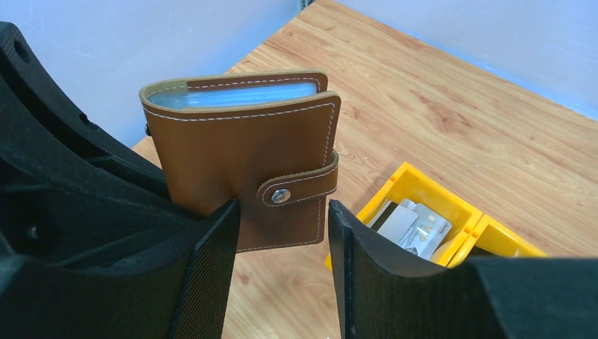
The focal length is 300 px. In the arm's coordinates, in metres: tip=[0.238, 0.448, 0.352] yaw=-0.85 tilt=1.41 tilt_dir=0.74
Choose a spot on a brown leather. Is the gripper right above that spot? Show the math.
Brown leather: at (242, 152)
Spot straight below the gripper: (284, 207)
Offset right in the image ≈ -0.011 m
Offset up in the image ≈ 0.008 m
Image right, in the arm's axes = (cos(yaw), sin(yaw)) = (cos(-0.85), sin(-0.85)) = (0.660, -0.751)
Image up, in the arm's axes = (-sin(yaw), cos(yaw)) = (0.751, 0.660)
Move = offset right × image right + offset up × image up = -0.011 × (0.660, -0.751) + 0.008 × (0.751, 0.660) = (-0.001, 0.014) m
Target = tip + move = (0.238, 0.448) + (-0.001, 0.014) = (0.237, 0.462) m
Length of the move = √((-0.001)² + 0.014²) = 0.014 m
Lined up (within 0.02 m)? 0.014 < 0.02, so yes
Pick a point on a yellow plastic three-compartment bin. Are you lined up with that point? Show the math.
Yellow plastic three-compartment bin: at (476, 231)
Spot straight below the gripper: (284, 207)
Offset right in the image ≈ 0.205 m
Offset up in the image ≈ 0.066 m (measured in the arm's xy plane; from this camera angle, the point appears below the landing spot)
Image right, in the arm's axes = (cos(yaw), sin(yaw)) = (cos(-0.85), sin(-0.85)) = (0.660, -0.751)
Image up, in the arm's axes = (-sin(yaw), cos(yaw)) = (0.751, 0.660)
Move = offset right × image right + offset up × image up = 0.205 × (0.660, -0.751) + 0.066 × (0.751, 0.660) = (0.185, -0.110) m
Target = tip + move = (0.238, 0.448) + (0.185, -0.110) = (0.423, 0.338) m
Length of the move = √(0.185² + (-0.110)²) = 0.215 m
Lined up (within 0.02 m)? 0.215 ≥ 0.02, so no
